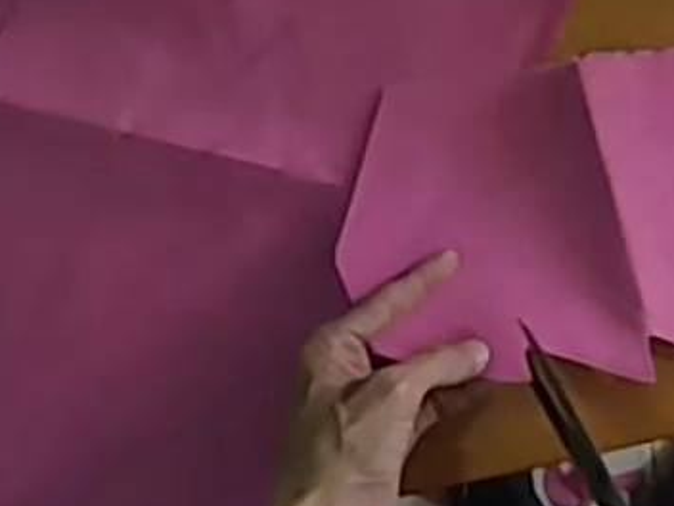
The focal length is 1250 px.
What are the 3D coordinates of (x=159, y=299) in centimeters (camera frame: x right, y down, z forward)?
(-9.2, 2.5, 66.2)

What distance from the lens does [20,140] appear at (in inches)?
26.27

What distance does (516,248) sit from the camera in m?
0.623

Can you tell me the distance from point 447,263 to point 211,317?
0.428 feet

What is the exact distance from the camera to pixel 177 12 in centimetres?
66.6

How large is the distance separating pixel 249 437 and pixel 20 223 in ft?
0.539

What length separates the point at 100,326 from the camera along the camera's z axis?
66.2 centimetres

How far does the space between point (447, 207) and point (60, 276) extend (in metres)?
0.205

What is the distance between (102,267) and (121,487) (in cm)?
11.5

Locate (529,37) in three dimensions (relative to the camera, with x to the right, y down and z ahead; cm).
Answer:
(9.8, -11.0, 64.0)

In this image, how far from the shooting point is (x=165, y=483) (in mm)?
652

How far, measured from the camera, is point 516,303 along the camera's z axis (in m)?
0.612

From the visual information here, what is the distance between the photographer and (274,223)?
65.9cm

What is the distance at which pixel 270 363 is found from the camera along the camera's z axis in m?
0.659

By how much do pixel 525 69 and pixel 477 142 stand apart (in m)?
0.045

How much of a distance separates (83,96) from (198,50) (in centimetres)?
6.4

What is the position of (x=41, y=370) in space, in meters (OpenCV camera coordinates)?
(-0.153, 0.062, 0.660)

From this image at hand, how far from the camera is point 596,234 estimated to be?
0.621m
